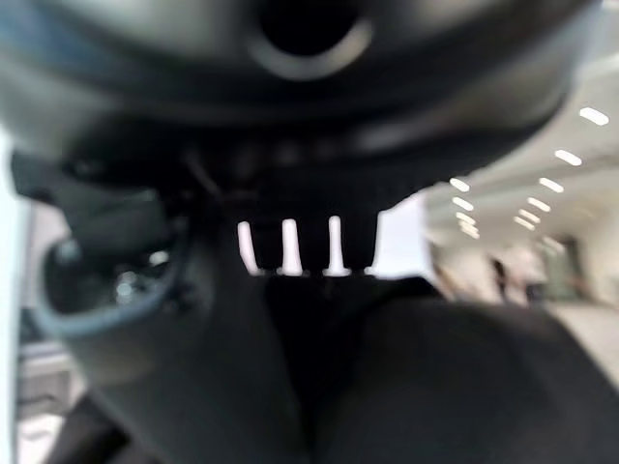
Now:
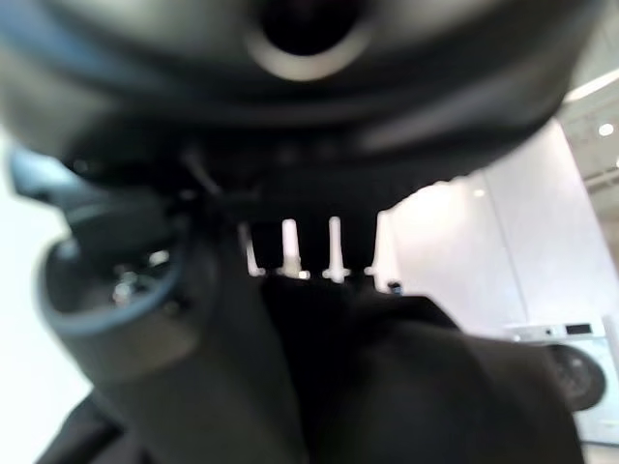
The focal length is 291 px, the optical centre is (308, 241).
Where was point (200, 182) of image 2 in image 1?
on the gripper
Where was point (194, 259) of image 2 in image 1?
on the gripper
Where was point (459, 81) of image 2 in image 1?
on the gripper
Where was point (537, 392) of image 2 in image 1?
on the gripper
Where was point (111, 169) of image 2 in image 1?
on the gripper
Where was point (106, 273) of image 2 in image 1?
on the gripper
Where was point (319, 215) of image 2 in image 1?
on the gripper
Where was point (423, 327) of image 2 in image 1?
on the gripper
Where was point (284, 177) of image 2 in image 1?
on the gripper
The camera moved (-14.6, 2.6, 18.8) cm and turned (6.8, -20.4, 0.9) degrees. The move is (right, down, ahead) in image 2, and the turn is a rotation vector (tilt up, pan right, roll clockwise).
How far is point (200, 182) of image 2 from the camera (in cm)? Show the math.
In image 1: it moves with the camera, so can't triangulate
Depth by eye ≈ 6.6 cm
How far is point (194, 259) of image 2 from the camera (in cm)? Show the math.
In image 1: it moves with the camera, so can't triangulate
Depth by eye ≈ 6.6 cm
